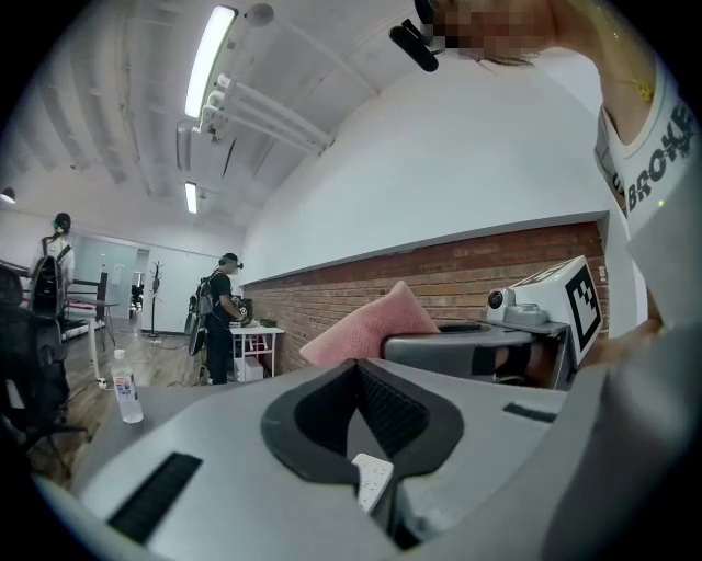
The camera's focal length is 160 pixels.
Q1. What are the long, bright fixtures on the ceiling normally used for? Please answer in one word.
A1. Lighting

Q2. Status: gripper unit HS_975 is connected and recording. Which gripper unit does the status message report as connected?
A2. Unit HS_975

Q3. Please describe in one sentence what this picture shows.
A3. The picture shows an indoor workspace seen through a wide-angle camera on a gripper, with a person close by on the right, two other people in the background, a partly brick wall, and a pink item beyond the gripper.

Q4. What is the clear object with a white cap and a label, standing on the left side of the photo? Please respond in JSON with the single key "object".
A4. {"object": "plastic bottle"}

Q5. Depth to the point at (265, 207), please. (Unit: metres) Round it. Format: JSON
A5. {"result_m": 3.0}

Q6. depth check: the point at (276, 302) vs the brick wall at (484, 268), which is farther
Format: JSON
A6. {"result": "point at (276, 302)"}

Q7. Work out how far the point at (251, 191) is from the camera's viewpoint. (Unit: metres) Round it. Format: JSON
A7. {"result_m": 2.9}

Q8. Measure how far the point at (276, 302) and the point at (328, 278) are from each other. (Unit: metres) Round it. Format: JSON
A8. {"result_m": 1.2}

